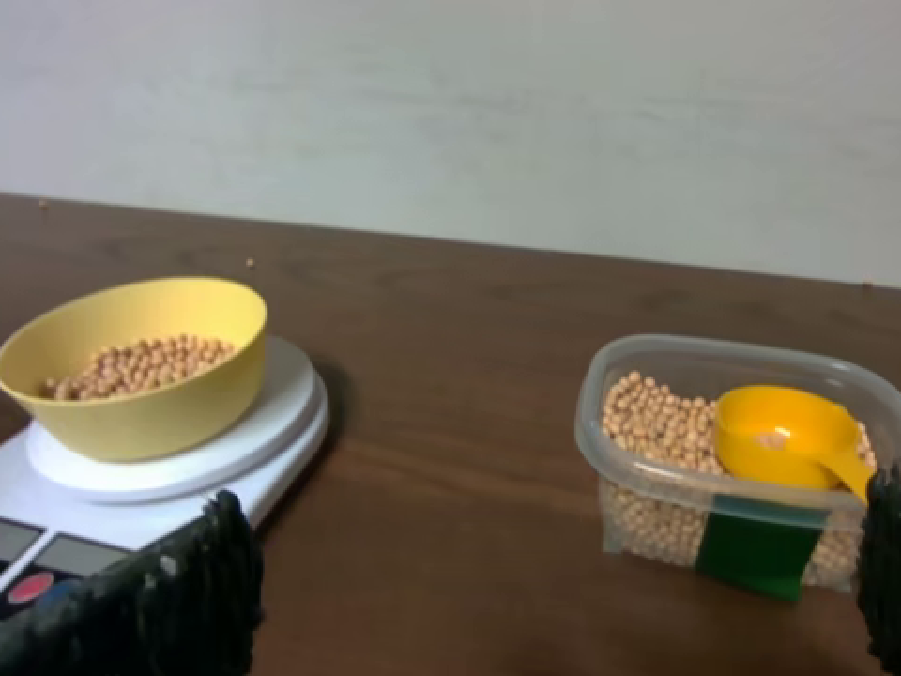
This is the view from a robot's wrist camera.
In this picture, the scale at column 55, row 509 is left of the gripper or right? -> left
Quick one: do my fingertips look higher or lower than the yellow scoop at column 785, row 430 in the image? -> lower
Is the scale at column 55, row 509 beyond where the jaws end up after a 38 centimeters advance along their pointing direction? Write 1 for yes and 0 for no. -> 0
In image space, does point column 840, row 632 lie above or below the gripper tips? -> below
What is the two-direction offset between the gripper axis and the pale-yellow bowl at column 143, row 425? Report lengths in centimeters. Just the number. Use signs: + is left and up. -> [18.0, -7.8]
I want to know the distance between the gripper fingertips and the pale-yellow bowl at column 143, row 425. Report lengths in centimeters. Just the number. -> 25.0
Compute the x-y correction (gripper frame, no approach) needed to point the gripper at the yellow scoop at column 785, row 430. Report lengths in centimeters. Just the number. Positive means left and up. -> [-11.7, -9.5]
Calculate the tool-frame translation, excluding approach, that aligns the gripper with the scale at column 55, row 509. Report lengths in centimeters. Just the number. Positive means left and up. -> [23.4, -12.4]
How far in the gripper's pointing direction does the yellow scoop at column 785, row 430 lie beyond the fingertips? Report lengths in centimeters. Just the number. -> 18.0
